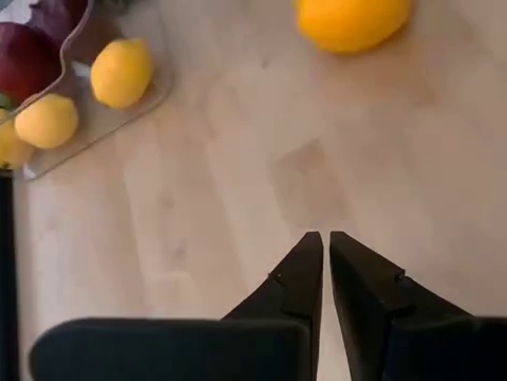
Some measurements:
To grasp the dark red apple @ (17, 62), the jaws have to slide left.
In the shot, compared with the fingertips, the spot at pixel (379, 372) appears lower.
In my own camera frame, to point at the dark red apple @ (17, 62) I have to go up.
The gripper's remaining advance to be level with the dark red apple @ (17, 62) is 26 centimetres.
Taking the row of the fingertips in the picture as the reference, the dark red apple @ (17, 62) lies above it.
